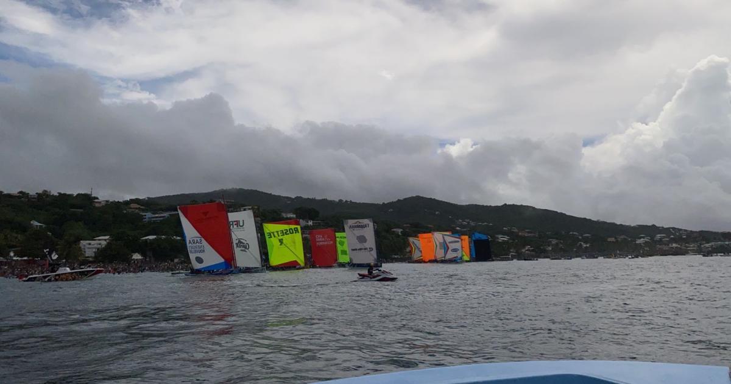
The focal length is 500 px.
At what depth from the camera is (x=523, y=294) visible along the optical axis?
3319 centimetres

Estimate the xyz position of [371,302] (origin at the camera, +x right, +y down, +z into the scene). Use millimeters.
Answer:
(352, 6043, 27703)

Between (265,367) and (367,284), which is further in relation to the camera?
(367,284)

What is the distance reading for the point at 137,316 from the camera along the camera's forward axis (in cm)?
2169

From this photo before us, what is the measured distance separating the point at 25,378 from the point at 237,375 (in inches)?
180

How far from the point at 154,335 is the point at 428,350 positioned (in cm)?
899

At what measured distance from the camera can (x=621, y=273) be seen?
210 feet

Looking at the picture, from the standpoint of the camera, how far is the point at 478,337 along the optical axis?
15984 mm

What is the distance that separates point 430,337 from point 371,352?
3045 mm

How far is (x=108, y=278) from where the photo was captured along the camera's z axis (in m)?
64.3

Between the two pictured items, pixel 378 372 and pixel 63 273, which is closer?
pixel 378 372

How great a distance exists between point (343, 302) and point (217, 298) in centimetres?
800

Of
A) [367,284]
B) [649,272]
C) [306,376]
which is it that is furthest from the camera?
[649,272]

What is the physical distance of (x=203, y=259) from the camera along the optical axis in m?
61.1

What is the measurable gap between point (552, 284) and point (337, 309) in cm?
2607

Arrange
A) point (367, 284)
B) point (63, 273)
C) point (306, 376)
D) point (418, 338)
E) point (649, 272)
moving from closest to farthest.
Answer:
point (306, 376), point (418, 338), point (367, 284), point (63, 273), point (649, 272)

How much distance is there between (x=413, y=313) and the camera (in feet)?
73.6

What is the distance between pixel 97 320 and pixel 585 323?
1948 centimetres

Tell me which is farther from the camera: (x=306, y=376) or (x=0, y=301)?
(x=0, y=301)

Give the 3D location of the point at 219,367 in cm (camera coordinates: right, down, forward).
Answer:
(-341, 409, 1177)

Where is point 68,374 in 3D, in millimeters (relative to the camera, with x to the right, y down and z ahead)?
(-6540, 4018, 11102)

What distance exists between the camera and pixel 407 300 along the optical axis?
93.5 ft

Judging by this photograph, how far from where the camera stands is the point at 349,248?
262ft
